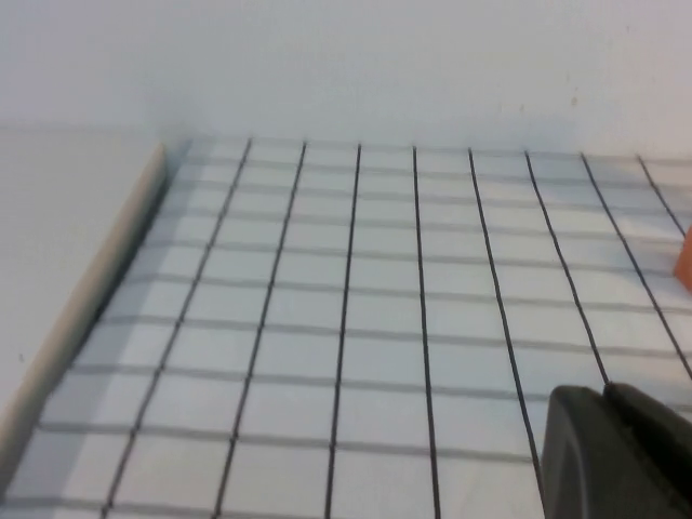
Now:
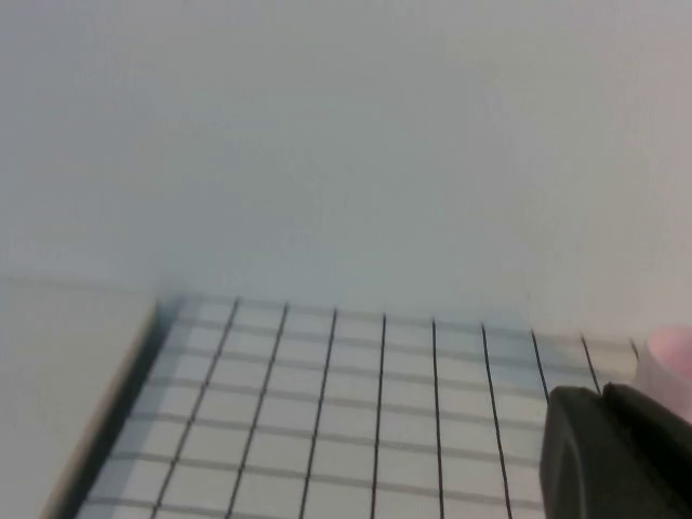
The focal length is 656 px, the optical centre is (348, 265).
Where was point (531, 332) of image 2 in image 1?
[581, 155]
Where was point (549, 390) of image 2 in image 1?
[609, 203]
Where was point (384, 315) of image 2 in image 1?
[414, 150]
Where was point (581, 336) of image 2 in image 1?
[638, 157]
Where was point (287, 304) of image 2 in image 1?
[305, 152]
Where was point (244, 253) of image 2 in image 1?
[253, 90]
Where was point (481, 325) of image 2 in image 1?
[525, 153]
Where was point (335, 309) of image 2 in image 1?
[359, 149]
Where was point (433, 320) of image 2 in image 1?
[469, 153]
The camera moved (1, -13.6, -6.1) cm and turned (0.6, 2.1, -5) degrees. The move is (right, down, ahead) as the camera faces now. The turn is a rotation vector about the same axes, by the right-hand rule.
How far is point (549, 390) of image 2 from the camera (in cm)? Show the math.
Match in image 1: (609, 203)
Lens distortion: small
Without the rotation = (609, 203) rotated by (-0.6, -2.1, 5) degrees = (585, 232)
Disparity in y = 232 - 390 = -158 px
Pixels from centre = 232 - 265 = -33 px
Depth = (focal length × move down - pixels from centre × move ahead) / disparity = (656 × (-13.6) - (-33) × (-6.1)) / (-158) = (-8921.6 - 201.3) / (-158) = -9122.9 / (-158) = 57.7 cm
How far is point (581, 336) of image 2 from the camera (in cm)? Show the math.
Match in image 1: (638, 157)
Lens distortion: small
Without the rotation = (638, 157) rotated by (-0.6, -2.1, 5) degrees = (617, 190)
Disparity in y = 190 - 336 = -146 px
Pixels from centre = 190 - 265 = -75 px
Depth = (focal length × move down - pixels from centre × move ahead) / disparity = (656 × (-13.6) - (-75) × (-6.1)) / (-146) = (-8921.6 - 457.5) / (-146) = -9379.1 / (-146) = 64.2 cm
